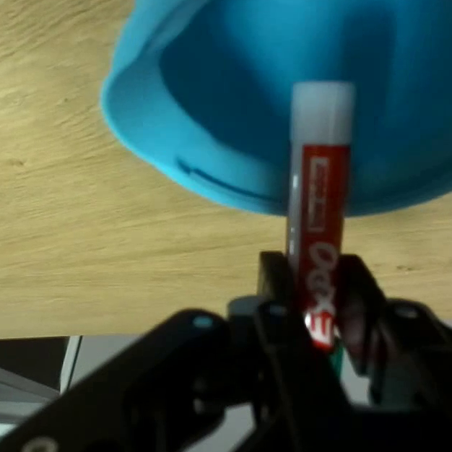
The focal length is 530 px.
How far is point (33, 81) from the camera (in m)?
0.238
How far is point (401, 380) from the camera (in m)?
0.107
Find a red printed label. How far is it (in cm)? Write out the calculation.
Pixel: (324, 171)
Edges: (299, 246), (339, 248)
Size in pixels = √((339 − 299)² + (248 − 246)²) = 40 px
True size ≈ 1.1 cm
Distance = focal length × true size ÷ size in pixels = 530 × 1.1 ÷ 40 = 14.6 cm
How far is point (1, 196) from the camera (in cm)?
33.3
